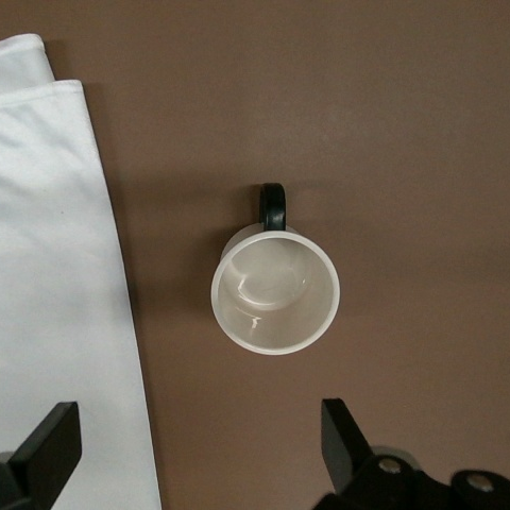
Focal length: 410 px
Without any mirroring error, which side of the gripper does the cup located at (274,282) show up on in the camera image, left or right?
right

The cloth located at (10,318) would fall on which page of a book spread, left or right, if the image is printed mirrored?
right

